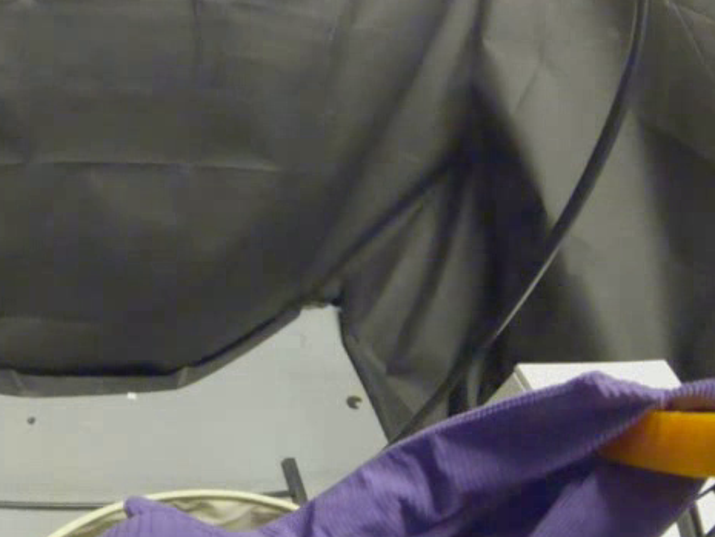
Q1. Range to point x=16, y=202? Tell me briefly.
A1. Around 78.4 centimetres.

Q2. Distance of point x=123, y=206 from camera < 220 centimetres? Reply YES or NO.
A2. YES

Q3. Is point x=56, y=157 nearer the camera than point x=216, y=456, or is it the reverse? Tell me briefly.
A3. Point x=56, y=157, by the look of it.

Q4. If I'm looking through this camera, how far away is point x=491, y=217? Tell me briefly.
A4. It's 132.4 centimetres away.

Q5. Tell me how far into the scene point x=395, y=311 sits, measured from the camera. Tell me briefly.
A5. I'd estimate 149.1 centimetres.

Q6. Estimate the distance from the camera to point x=59, y=291. Tell me briefly.
A6. Looks like 94.5 centimetres.

